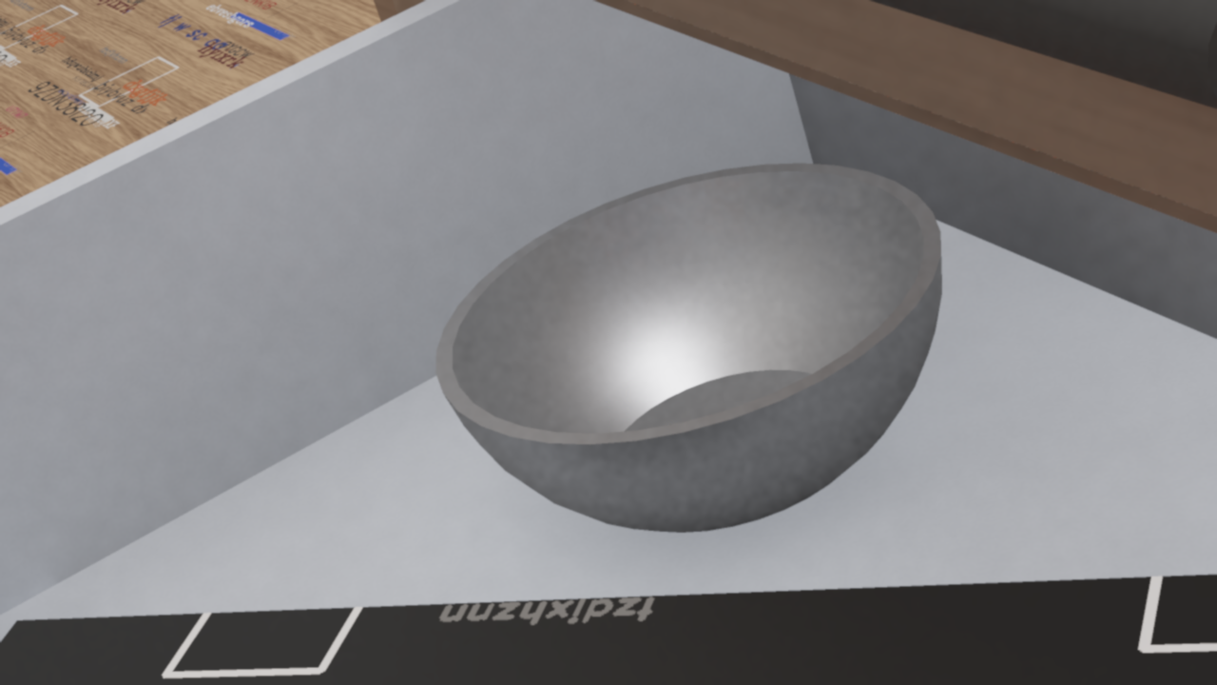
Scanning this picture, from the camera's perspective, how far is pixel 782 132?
512mm

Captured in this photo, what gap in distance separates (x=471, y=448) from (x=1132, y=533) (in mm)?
137

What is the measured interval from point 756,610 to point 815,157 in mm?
210

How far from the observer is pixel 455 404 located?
1.312ft

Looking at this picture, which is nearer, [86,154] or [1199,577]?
[1199,577]

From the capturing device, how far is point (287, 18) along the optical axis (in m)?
1.384

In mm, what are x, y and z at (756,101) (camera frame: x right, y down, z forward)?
(32, -51, 506)

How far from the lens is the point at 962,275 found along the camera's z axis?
462mm

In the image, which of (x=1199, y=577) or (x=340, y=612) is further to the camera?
(x=340, y=612)

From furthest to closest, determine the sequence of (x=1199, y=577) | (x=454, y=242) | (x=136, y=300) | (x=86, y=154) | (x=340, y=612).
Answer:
1. (x=86, y=154)
2. (x=454, y=242)
3. (x=136, y=300)
4. (x=340, y=612)
5. (x=1199, y=577)

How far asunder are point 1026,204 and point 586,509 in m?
0.113

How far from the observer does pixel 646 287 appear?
45.1 centimetres

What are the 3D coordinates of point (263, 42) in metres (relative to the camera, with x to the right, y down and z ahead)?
(-0.197, -0.172, 1.360)

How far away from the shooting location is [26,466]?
448 millimetres

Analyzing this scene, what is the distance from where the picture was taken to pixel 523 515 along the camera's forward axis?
43.2 centimetres

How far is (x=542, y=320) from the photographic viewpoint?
443 millimetres

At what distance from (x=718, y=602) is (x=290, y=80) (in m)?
0.170

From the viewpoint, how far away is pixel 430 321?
48.3cm

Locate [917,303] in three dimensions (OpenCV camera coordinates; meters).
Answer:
(0.050, -0.006, 0.385)

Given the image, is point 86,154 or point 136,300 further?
point 86,154

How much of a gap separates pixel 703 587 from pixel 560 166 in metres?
0.121

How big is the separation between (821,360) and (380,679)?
13.4 cm

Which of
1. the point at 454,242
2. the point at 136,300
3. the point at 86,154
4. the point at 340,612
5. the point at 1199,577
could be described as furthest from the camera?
the point at 86,154
